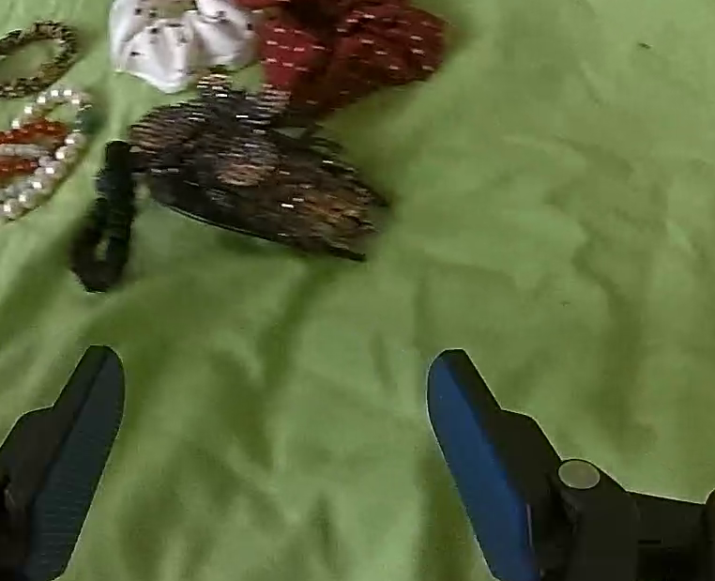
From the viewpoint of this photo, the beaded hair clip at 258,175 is 172 millimetres away.
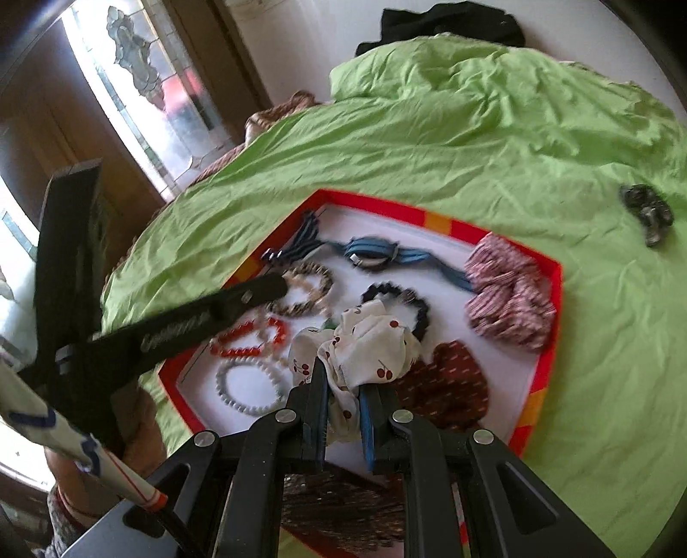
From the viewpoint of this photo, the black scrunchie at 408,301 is 199 millimetres away.
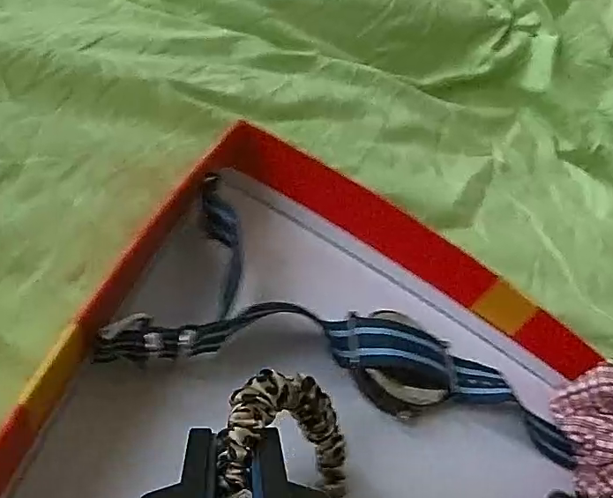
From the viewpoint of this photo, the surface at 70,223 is 169 millimetres away.
